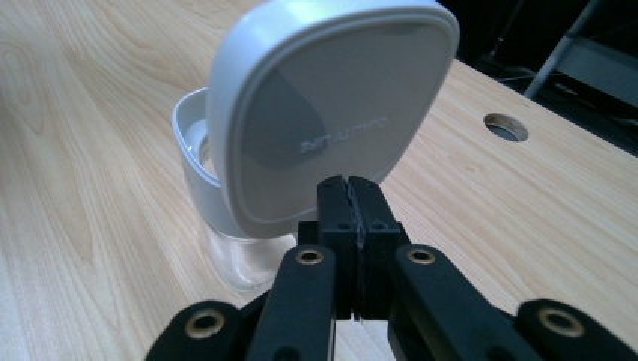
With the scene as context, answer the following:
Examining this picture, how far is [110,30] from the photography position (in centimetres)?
40.0

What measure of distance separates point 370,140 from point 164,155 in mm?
222

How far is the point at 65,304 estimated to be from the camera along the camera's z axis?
18.9 centimetres

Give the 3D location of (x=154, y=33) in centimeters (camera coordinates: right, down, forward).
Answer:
(-20.6, -18.4, 40.8)

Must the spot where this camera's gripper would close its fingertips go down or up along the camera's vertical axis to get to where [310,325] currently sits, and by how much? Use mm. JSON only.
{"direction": "down", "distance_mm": 17}

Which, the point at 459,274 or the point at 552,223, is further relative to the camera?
the point at 552,223

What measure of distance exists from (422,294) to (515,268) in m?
0.228

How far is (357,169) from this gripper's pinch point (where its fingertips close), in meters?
0.018

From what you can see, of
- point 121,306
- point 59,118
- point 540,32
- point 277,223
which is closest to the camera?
point 277,223

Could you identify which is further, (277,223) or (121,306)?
(121,306)

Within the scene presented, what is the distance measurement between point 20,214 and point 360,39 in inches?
10.55

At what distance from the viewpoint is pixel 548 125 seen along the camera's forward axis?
0.376m

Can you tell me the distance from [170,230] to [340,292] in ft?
0.605

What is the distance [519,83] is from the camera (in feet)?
5.388

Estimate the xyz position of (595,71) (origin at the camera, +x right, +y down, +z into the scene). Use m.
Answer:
(1.106, -0.435, 1.298)

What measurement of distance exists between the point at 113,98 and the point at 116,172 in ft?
0.335

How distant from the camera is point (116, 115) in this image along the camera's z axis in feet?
0.988

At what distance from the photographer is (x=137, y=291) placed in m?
0.198

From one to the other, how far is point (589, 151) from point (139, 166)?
44.7 cm

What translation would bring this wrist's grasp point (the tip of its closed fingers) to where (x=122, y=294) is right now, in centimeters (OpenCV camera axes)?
(-12.7, 6.2, 8.3)

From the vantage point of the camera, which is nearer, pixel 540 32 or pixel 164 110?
pixel 164 110

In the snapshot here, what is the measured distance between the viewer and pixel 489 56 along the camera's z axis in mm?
1763

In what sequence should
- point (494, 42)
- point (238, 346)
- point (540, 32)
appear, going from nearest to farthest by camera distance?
point (238, 346)
point (540, 32)
point (494, 42)

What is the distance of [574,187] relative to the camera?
0.309 m

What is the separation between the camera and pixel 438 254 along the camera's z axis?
7.0cm

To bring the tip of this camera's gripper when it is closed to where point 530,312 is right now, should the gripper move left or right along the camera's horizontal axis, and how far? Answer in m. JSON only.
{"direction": "right", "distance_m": 0.027}

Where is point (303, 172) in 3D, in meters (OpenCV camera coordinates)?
(-0.004, -0.002, 0.096)
